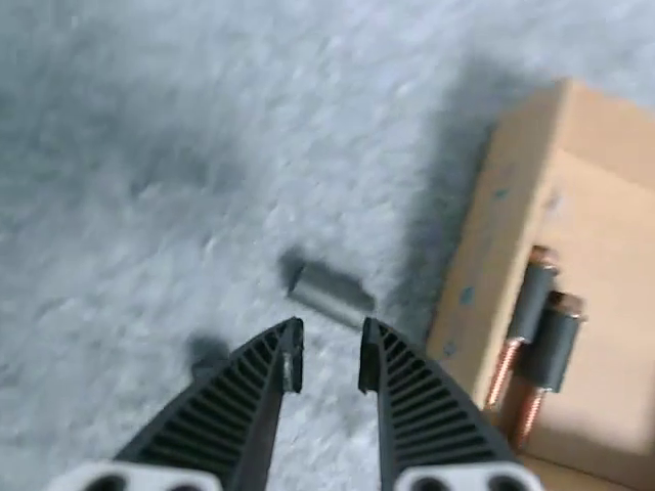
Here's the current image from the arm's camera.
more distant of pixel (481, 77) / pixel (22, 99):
pixel (481, 77)
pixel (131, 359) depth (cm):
18.3
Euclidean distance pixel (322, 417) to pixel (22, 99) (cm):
17.6
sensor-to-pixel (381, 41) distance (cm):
21.6
